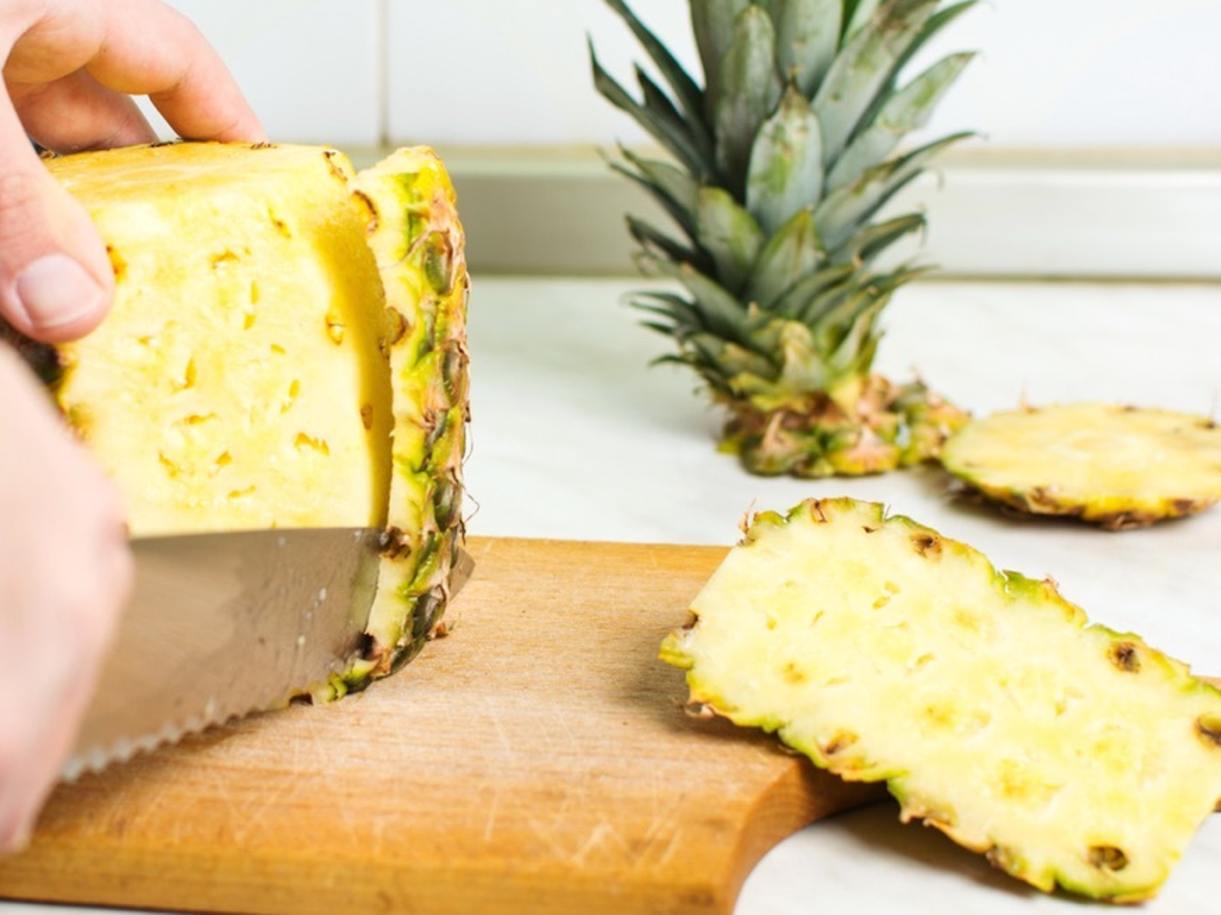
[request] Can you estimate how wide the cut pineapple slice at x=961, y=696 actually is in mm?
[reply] About 56 mm across.
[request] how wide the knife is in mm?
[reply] About 41 mm, judging by the image.
